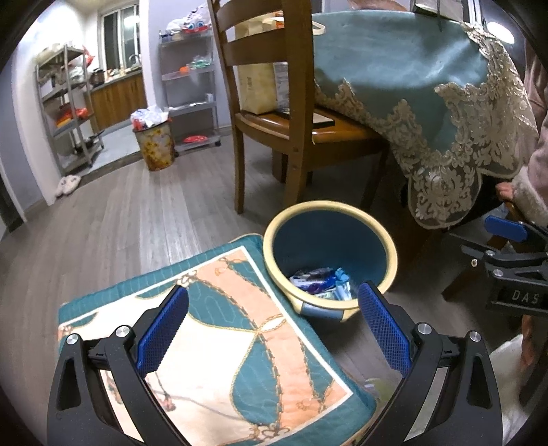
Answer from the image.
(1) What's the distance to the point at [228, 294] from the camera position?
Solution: About 0.34 metres.
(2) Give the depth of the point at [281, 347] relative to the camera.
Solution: Somewhere near 0.28 metres.
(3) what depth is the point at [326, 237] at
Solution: It's about 0.52 metres away.
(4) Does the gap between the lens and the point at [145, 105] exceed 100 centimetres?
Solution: yes
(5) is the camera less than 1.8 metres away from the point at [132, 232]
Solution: yes
